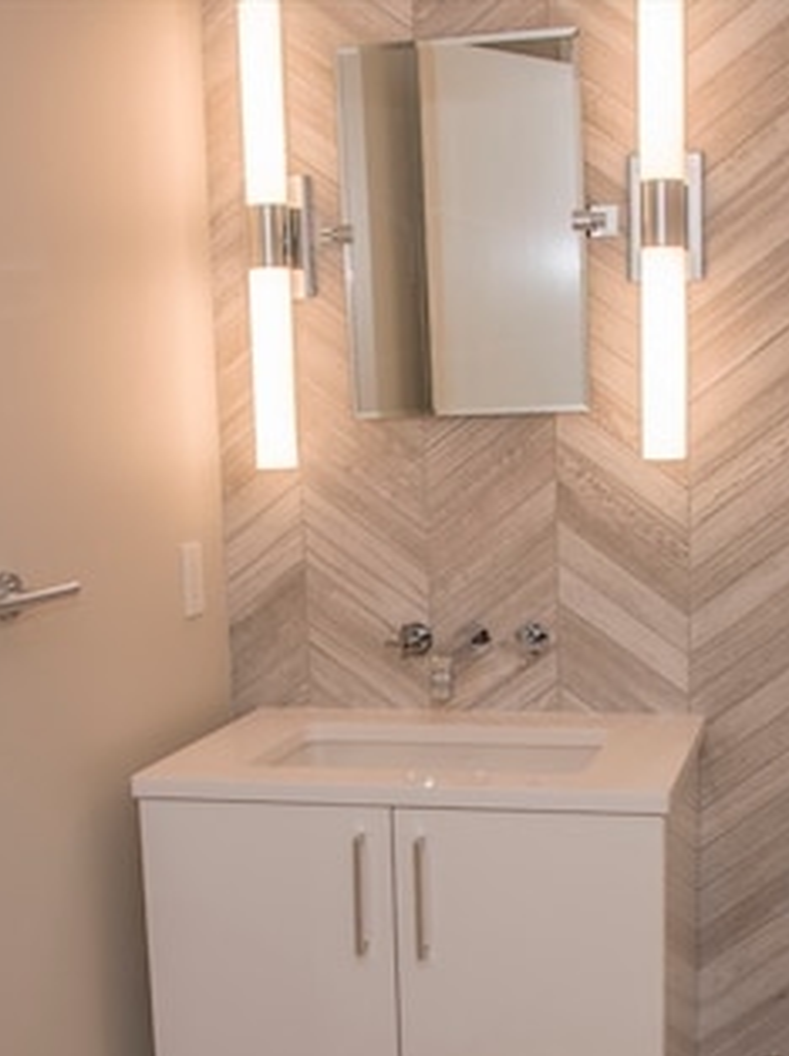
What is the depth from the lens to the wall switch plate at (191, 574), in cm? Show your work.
Edges: (191, 540), (194, 618)
Actual size across the view ≈ 13.3 cm
Apparent size = √((194 - 191)² + (618 - 540)²) = 78 px
Focal length ≈ 1670 px
Distance = focal length · actual size / apparent size = 1670 · 13.3 / 78 = 284.8 cm
